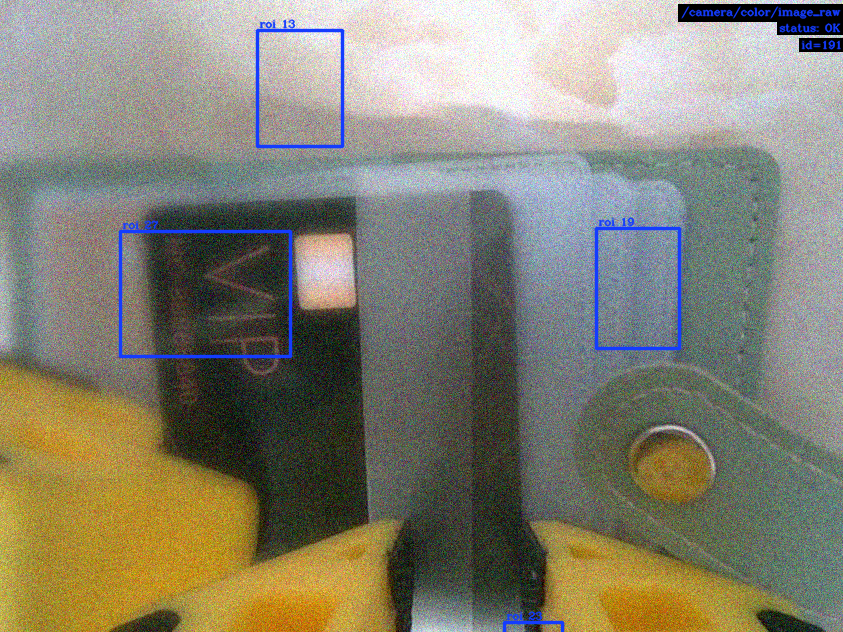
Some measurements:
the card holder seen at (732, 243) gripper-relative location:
36mm to the right / 47mm up / 10mm forward
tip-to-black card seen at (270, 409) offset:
34mm to the left / 16mm up / 15mm forward
